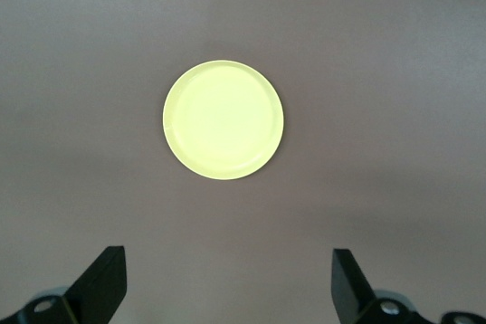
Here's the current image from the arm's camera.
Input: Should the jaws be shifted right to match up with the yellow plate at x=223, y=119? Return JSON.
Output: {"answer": false}
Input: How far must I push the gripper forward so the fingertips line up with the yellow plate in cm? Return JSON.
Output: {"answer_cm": 39.2}
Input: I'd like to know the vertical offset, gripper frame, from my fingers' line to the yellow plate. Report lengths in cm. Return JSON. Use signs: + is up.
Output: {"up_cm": 3.0}
